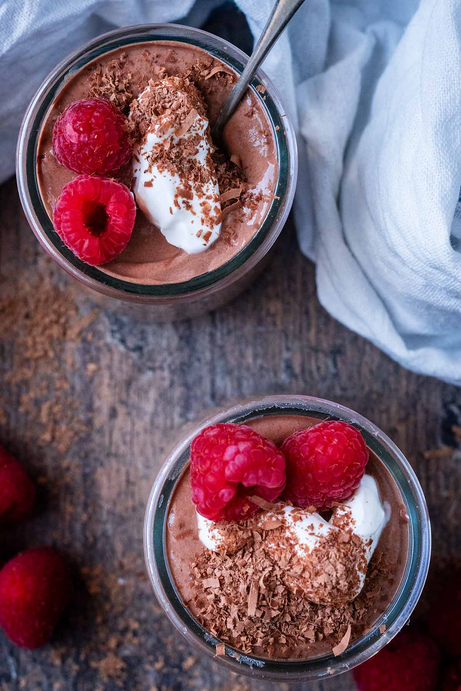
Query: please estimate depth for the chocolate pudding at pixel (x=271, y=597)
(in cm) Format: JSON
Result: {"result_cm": 22.9}
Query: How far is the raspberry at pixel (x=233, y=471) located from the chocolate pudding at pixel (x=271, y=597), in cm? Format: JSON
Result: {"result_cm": 3.7}
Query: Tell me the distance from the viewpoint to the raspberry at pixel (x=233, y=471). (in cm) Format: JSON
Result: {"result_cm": 21.4}
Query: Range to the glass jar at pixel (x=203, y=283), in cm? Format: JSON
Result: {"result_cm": 23.9}
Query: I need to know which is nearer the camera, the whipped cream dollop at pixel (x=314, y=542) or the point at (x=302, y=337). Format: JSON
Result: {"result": "whipped cream dollop at pixel (x=314, y=542)"}
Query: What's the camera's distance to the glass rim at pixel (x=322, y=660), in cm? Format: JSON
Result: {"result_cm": 24.1}
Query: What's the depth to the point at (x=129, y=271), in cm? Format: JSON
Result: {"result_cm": 23.7}
